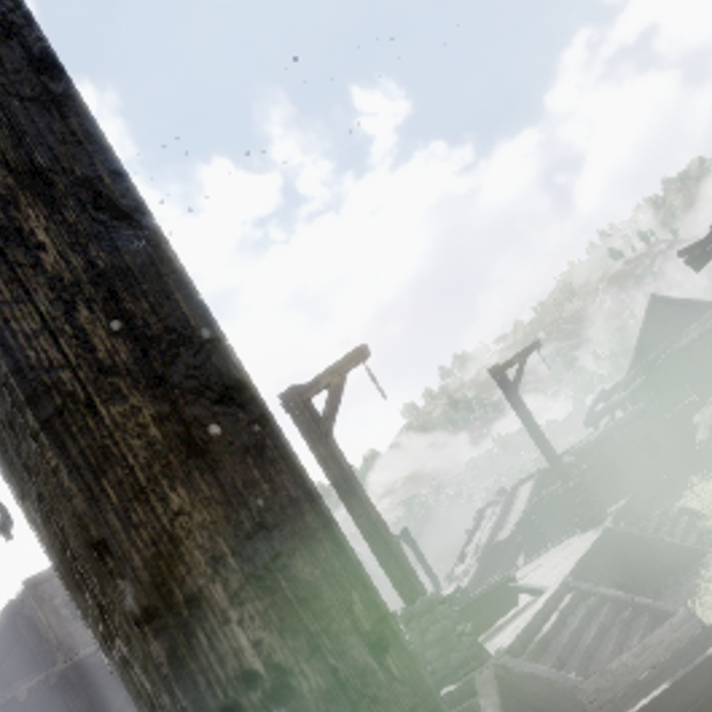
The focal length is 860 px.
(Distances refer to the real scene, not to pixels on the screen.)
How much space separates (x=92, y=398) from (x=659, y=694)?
700 cm

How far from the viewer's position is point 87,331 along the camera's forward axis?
4.00 ft

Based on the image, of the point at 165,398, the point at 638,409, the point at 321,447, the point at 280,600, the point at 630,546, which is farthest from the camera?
the point at 638,409

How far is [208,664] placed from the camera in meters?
1.08

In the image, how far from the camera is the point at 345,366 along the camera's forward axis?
12575 mm

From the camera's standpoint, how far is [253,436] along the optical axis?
1.23 m

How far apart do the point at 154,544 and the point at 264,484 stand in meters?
0.16

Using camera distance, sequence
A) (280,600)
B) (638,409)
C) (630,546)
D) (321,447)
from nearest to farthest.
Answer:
(280,600)
(321,447)
(630,546)
(638,409)

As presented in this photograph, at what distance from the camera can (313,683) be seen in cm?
110

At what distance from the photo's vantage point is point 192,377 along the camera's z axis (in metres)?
1.24

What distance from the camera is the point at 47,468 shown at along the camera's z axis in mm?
1136

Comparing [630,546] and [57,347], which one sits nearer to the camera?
[57,347]

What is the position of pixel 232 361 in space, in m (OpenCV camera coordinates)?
(-0.16, 0.01, 1.27)

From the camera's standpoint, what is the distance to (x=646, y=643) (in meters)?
8.74

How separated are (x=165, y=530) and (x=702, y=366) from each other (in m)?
43.5

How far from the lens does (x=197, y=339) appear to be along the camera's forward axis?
127 centimetres

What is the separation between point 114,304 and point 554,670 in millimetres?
10652

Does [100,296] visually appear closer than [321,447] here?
Yes

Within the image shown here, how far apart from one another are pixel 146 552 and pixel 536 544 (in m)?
33.5

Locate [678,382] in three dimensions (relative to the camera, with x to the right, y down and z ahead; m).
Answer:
(16.99, 1.46, 42.90)

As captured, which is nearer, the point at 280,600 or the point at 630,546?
the point at 280,600

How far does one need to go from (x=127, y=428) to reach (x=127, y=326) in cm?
15

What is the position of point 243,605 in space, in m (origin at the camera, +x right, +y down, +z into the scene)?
(-0.13, 0.31, 1.12)
